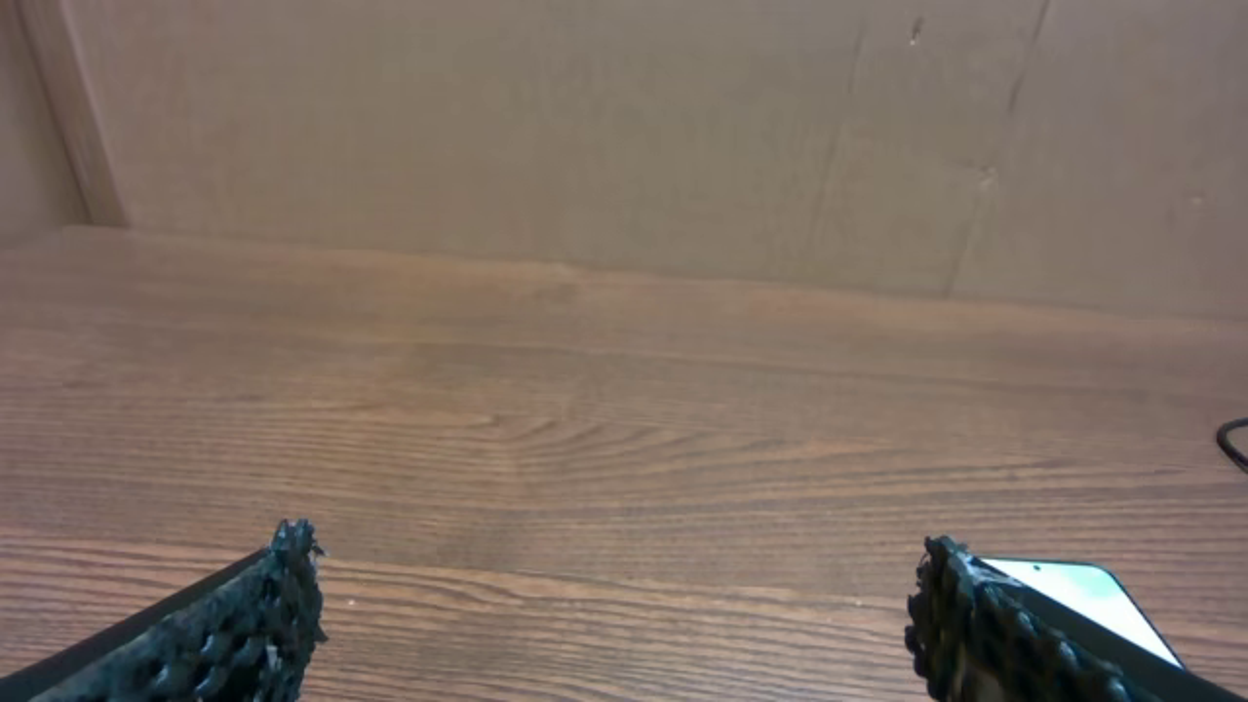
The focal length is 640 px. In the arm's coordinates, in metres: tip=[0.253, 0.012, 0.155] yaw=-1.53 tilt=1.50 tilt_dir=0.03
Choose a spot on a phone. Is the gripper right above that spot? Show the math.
Phone: at (1077, 584)
Going straight down, the gripper lands: below the image
Gap right in the image ~ 0.235 m
Gap up in the image ~ 0.143 m
Image right, in the arm's axes = (cos(yaw), sin(yaw)) = (cos(-1.53), sin(-1.53)) = (0.041, -0.999)
Image up, in the arm's axes = (-sin(yaw), cos(yaw)) = (0.999, 0.041)
Move = gap right * image right + gap up * image up = 0.235 * (0.041, -0.999) + 0.143 * (0.999, 0.041) = (0.152, -0.229) m
Goal = tip + move = (0.253, 0.012) + (0.152, -0.229) = (0.405, -0.217) m
Length of the move = sqrt(0.152**2 + (-0.229)**2) = 0.275 m
Lined up (within 0.02 m)? 0.275 >= 0.02, so no
